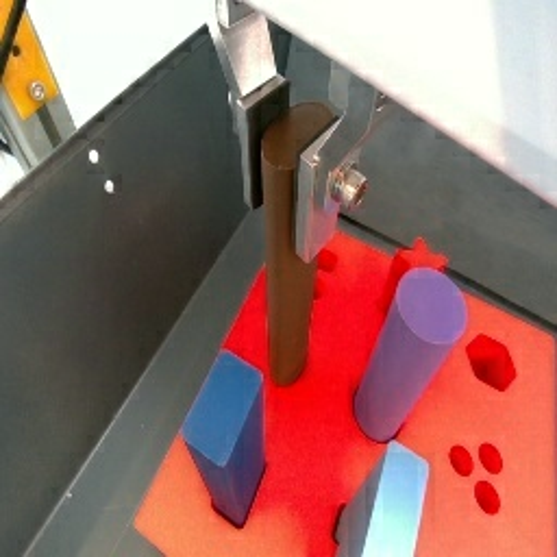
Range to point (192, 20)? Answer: That's 45.4 cm.
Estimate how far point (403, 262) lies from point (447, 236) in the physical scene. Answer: It comes to 14.5 cm.
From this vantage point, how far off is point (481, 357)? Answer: Somewhere near 27.7 cm.
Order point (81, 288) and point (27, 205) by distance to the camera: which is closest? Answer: It looks like point (27, 205) is nearer.
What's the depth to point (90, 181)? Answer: Looks like 23.4 cm.
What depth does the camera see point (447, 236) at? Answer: It's roughly 34.8 cm from the lens.
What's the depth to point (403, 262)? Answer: That's 23.6 cm.
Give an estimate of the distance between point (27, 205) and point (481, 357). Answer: Approximately 34.0 cm.
